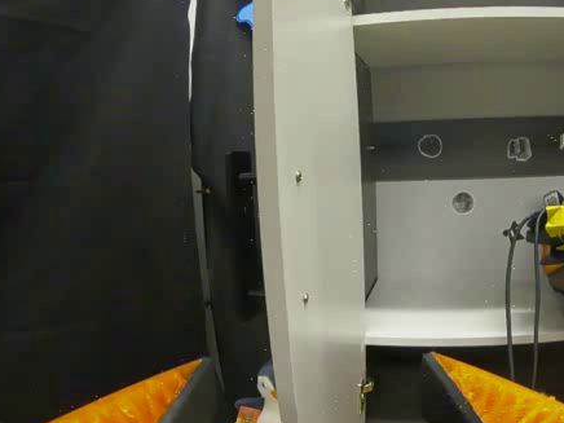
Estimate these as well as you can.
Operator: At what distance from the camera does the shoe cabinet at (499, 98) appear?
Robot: 69.2 cm
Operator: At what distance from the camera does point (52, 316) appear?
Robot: 86.4 cm
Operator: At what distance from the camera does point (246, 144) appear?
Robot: 123.7 cm
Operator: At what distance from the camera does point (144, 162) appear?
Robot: 109.5 cm
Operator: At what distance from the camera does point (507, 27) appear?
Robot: 45.6 cm
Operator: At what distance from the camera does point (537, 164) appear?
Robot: 68.7 cm
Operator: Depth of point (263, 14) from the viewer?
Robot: 24.8 cm
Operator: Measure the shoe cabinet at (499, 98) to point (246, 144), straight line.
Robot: 76.0 cm
